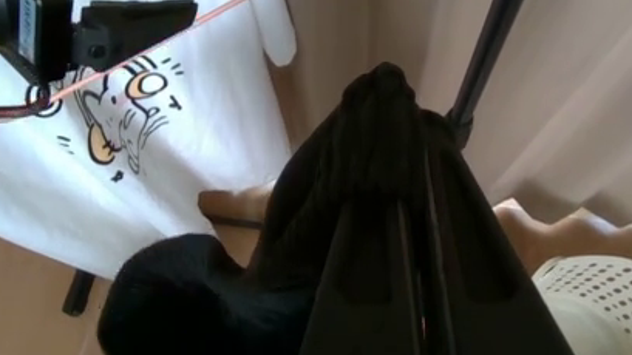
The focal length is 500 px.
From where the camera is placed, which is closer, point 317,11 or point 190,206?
point 317,11

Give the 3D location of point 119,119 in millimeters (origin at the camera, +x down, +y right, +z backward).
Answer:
(-74, -243, -662)

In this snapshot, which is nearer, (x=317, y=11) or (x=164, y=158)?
(x=317, y=11)

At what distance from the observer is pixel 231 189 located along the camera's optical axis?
1013 millimetres

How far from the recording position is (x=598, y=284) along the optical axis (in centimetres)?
103.2

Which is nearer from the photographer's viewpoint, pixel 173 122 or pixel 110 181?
pixel 110 181

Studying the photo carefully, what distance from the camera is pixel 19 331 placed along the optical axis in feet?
4.143

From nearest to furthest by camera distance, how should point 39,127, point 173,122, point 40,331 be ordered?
point 39,127 → point 173,122 → point 40,331

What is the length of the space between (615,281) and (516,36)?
60.4 centimetres

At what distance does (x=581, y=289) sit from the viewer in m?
1.075

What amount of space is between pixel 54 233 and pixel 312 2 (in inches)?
17.11

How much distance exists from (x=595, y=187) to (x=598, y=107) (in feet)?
0.904

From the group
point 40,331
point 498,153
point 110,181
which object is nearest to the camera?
point 110,181

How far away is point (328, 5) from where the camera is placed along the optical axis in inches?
27.25

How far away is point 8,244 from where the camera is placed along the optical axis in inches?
53.19

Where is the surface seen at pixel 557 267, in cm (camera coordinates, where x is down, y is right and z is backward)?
(17.0, 45.4, -90.9)

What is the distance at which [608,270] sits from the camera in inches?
37.76

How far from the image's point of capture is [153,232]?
846 millimetres

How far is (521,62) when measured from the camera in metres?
0.746

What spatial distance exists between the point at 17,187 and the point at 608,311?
1.159 metres

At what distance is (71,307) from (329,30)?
938 mm

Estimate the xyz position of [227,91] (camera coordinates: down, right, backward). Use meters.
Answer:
(-0.122, -0.121, -0.729)

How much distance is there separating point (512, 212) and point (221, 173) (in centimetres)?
78.1
